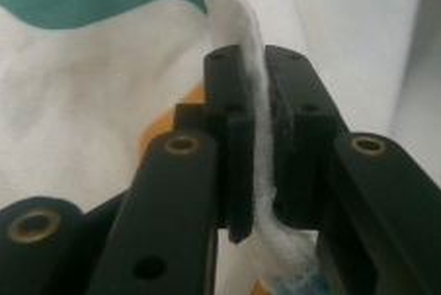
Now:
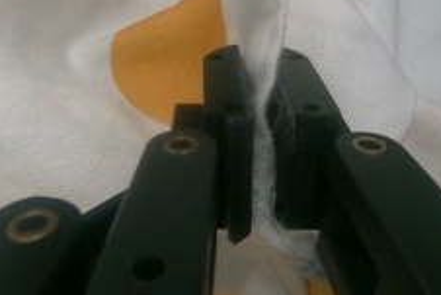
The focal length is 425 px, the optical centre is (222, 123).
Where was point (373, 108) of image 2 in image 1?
hidden
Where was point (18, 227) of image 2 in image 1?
on the gripper
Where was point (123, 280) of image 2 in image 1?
on the gripper
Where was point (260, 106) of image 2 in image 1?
on the gripper
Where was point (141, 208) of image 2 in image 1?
on the gripper
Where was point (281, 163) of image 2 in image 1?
on the gripper
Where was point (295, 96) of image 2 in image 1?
on the gripper
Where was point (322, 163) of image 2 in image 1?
on the gripper
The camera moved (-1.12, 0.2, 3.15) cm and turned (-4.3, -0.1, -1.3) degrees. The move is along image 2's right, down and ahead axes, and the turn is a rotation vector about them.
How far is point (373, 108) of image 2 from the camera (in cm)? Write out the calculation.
Match in image 1: hidden, so can't triangulate
Depth by eye ≈ 10.9 cm
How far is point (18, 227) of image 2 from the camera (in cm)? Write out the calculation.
Match in image 1: it moves with the camera, so can't triangulate
Depth by eye ≈ 6.1 cm
